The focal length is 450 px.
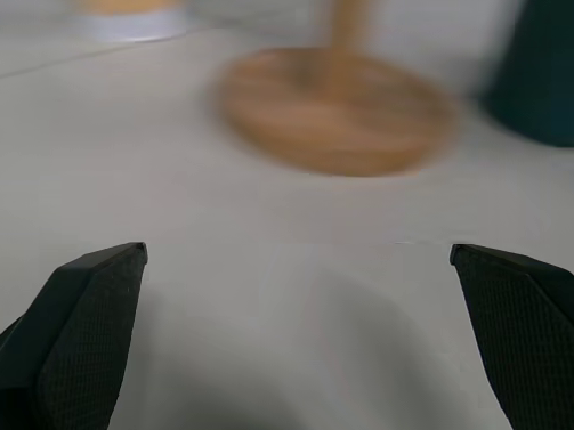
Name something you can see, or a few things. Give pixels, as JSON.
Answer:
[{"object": "mug", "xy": [565, 62]}]

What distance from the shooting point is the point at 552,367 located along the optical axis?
0.229ft

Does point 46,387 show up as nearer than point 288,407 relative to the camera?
Yes

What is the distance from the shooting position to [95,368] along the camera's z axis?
70mm

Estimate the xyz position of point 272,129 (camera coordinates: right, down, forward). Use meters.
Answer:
(-0.007, -0.040, 0.210)

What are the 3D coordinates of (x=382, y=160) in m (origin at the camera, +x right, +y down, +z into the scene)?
(0.044, -0.025, 0.211)

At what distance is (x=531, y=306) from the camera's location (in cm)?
7.7

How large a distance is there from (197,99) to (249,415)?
0.18 meters

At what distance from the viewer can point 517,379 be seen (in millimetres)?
77

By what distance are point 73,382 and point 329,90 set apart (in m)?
0.19

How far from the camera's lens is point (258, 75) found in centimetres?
24.2

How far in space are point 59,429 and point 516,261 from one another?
8.1 cm

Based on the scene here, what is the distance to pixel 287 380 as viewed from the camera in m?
0.12

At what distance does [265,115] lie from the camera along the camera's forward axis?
21.6cm

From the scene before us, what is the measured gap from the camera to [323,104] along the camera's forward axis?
23.0 centimetres
